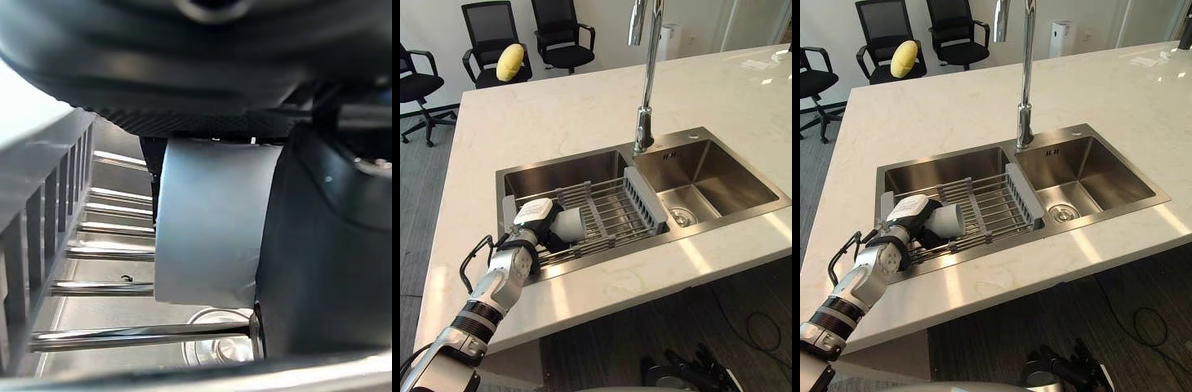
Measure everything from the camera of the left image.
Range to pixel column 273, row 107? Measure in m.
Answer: ~0.055 m
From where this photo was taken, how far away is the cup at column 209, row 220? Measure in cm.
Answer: ~7.5 cm
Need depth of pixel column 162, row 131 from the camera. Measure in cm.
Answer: ~8.4 cm
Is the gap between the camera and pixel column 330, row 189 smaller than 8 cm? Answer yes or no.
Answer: Yes
